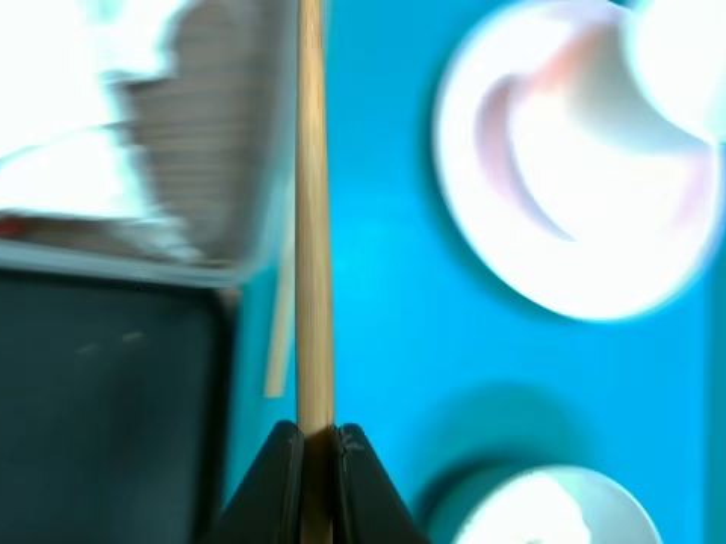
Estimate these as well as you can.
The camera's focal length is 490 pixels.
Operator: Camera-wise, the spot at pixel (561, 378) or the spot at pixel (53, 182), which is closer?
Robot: The nearer to the camera, of the spot at pixel (561, 378) and the spot at pixel (53, 182), is the spot at pixel (53, 182).
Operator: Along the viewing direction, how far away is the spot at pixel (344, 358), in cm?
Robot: In camera coordinates, the spot at pixel (344, 358) has a depth of 25.6 centimetres.
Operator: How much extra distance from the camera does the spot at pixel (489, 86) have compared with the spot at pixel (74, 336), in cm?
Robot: Taking the spot at pixel (74, 336) as the reference, the spot at pixel (489, 86) is farther away by 6.5 centimetres.
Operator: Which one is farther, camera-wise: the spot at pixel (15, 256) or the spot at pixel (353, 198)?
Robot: From the camera's viewpoint, the farther of the spot at pixel (15, 256) and the spot at pixel (353, 198) is the spot at pixel (353, 198).
